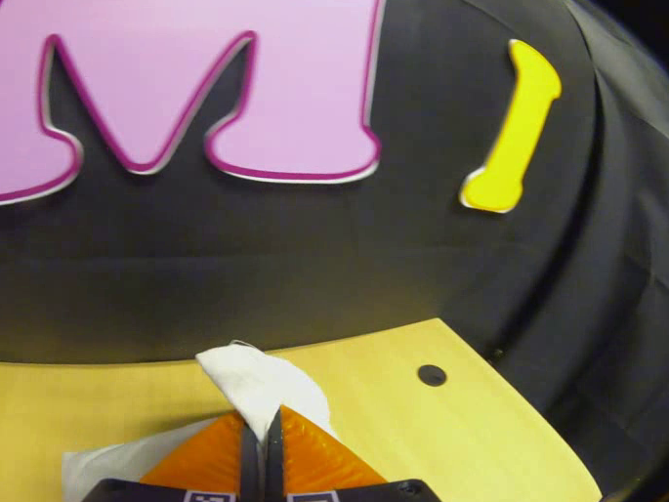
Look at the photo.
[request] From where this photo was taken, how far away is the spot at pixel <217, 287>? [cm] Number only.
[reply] 25.6
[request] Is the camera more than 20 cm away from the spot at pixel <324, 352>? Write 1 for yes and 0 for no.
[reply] 1
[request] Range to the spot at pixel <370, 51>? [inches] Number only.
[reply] 7.0
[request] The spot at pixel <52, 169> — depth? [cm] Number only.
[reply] 12.8
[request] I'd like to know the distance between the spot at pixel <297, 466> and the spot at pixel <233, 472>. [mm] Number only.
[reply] 21
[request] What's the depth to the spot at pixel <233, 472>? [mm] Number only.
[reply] 72
